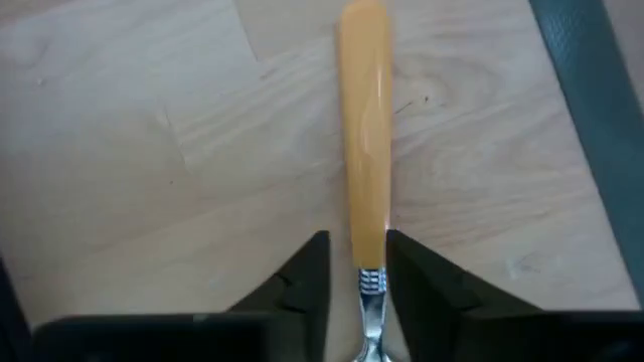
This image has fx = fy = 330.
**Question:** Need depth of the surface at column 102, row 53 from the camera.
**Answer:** 0.125m.

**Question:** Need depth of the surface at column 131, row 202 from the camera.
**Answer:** 0.128m.

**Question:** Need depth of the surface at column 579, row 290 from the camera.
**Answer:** 0.123m.

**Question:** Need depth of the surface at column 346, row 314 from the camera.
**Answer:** 0.125m.

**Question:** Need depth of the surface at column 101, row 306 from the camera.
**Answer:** 0.131m.

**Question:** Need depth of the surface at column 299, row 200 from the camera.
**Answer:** 0.125m.

